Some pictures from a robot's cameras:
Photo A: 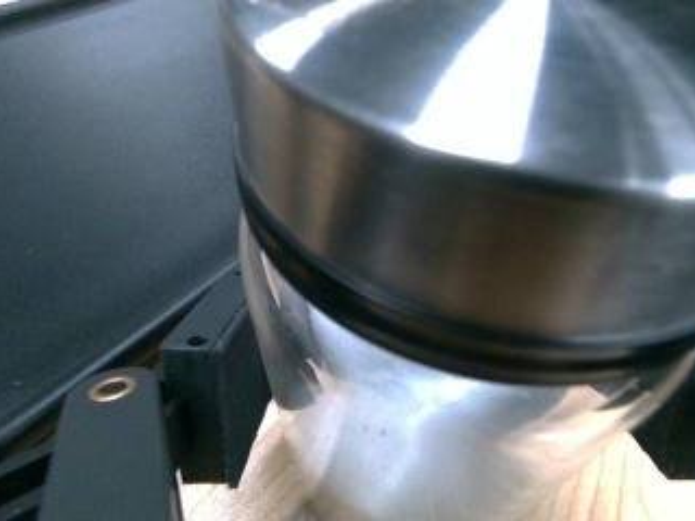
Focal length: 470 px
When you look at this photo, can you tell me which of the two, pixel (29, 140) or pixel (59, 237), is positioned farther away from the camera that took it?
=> Pixel (29, 140)
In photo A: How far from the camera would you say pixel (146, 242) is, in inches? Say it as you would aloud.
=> Seven inches
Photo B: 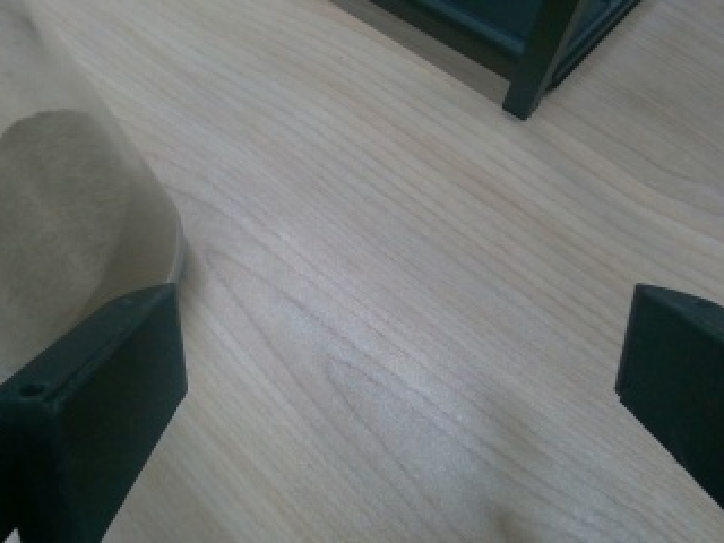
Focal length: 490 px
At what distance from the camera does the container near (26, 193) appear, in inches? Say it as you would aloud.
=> Three inches
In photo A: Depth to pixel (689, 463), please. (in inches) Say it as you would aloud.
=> Three inches
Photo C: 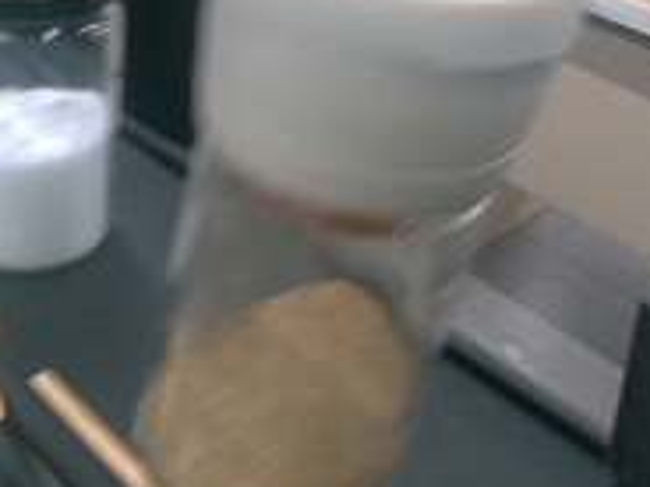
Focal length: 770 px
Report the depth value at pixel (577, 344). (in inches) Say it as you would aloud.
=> Sixty-seven inches
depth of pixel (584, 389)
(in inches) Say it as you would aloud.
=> Sixty-three inches
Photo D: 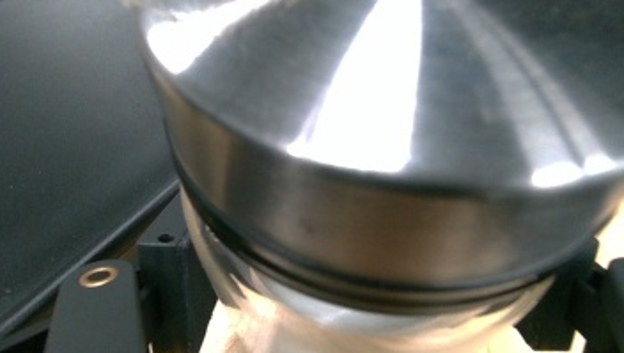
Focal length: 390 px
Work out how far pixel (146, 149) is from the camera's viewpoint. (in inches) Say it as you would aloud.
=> Eight inches
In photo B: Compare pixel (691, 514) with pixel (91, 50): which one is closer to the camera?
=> Pixel (691, 514)
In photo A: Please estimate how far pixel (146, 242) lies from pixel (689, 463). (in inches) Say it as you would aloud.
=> Seven inches
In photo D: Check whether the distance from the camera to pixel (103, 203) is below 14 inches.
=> Yes
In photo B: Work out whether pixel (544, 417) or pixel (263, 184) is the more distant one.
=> Pixel (263, 184)
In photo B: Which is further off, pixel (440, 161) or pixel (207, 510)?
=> Pixel (440, 161)
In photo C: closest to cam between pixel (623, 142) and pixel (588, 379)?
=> Pixel (623, 142)
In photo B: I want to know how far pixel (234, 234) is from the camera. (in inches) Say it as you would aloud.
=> Six inches
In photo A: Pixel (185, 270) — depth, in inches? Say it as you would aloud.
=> Seven inches
